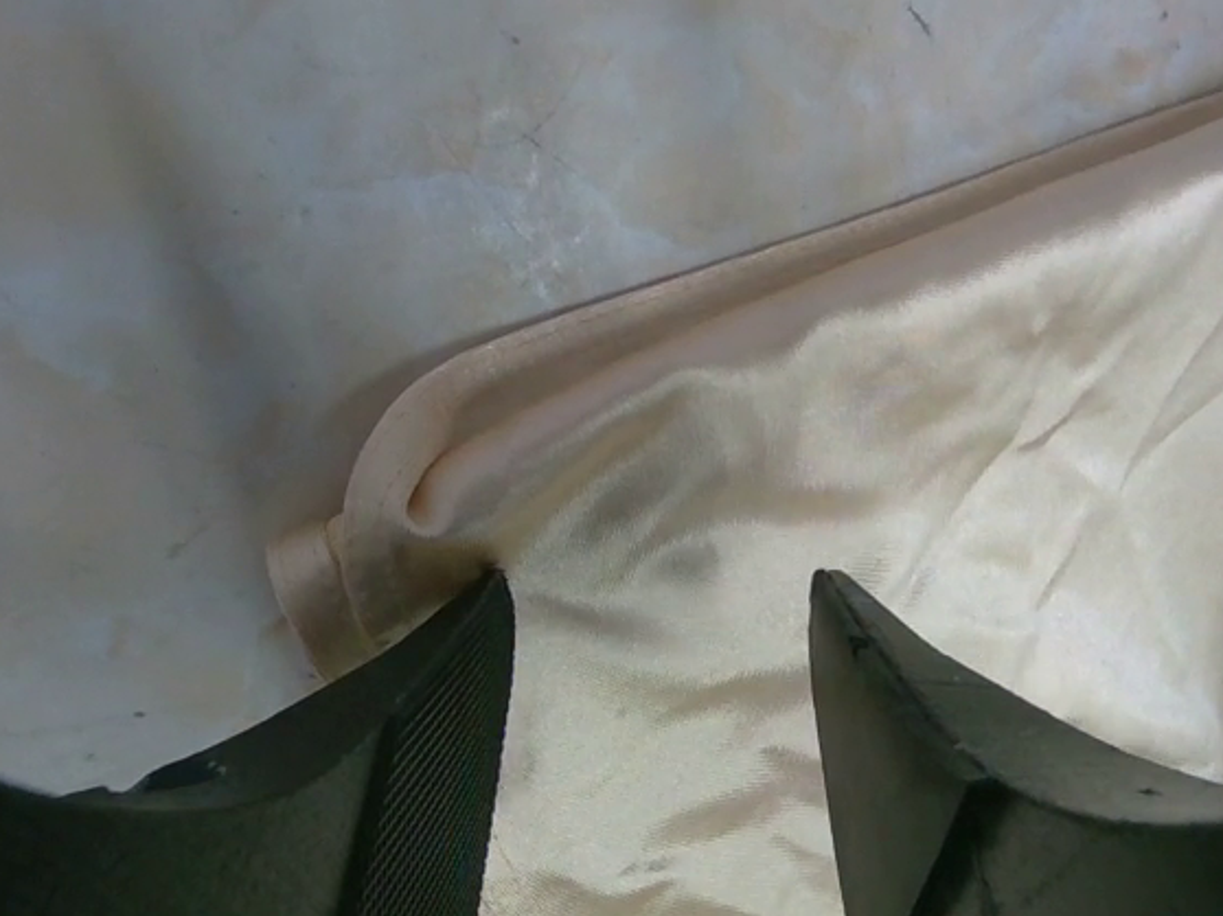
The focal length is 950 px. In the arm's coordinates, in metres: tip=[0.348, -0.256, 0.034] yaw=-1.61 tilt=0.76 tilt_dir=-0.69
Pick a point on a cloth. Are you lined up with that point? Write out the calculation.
Cloth: pixel (972, 402)
Spot straight below the gripper: (616, 563)
Error right in the picture ≈ 0.081 m
Error up in the picture ≈ 0.020 m
Picture right, in the arm's axes = (cos(yaw), sin(yaw)) = (cos(-1.61), sin(-1.61)) = (-0.039, -0.999)
Picture up, in the arm's axes = (-sin(yaw), cos(yaw)) = (0.999, -0.039)
Move = error right × picture right + error up × picture up = 0.081 × (-0.039, -0.999) + 0.020 × (0.999, -0.039) = (0.017, -0.082) m
Goal = tip + move = (0.348, -0.256) + (0.017, -0.082) = (0.365, -0.338) m
Distance to move = √(0.017² + (-0.082)²) = 0.084 m
Lined up (within 0.02 m)? 0.084 ≥ 0.02, so no
